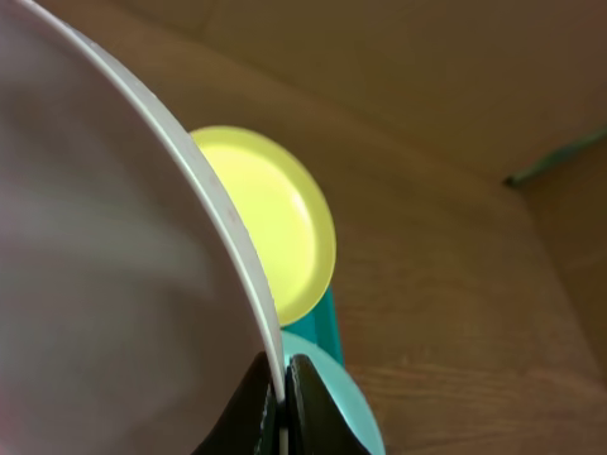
Input: How far is the spot at (x=178, y=417) from me, looking through this camera (mm)? Use a full sentence.
Output: The image puts the spot at (x=178, y=417) at a depth of 119 millimeters.
Input: Tell which is farther away: the spot at (x=58, y=106) or the spot at (x=486, y=373). Use a full sentence.
Output: In this photo, of the spot at (x=58, y=106) and the spot at (x=486, y=373), the more distant one is the spot at (x=486, y=373).
Input: Please tell me the depth of the spot at (x=87, y=279) as seen from the camera. I need it in mm. Use a full sentence.
Output: Looking through the camera, the spot at (x=87, y=279) is about 119 millimeters away.
Input: In this picture, how far from the camera is the spot at (x=591, y=104) (mm)? Use a full sentence.
Output: In this image, the depth of the spot at (x=591, y=104) is roughly 679 millimeters.
Input: What is the distance between the spot at (x=178, y=417) and the spot at (x=486, y=373), measured point to point (mm)? Use a full sentence.
Output: The straight-line distance between the spot at (x=178, y=417) and the spot at (x=486, y=373) is 490 millimeters.
